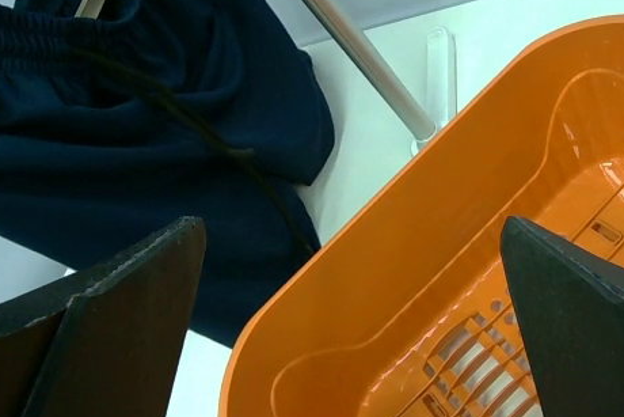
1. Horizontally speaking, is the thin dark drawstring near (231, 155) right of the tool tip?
No.
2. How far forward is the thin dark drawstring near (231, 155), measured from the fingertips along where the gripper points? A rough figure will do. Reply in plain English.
I'd say 24 cm.
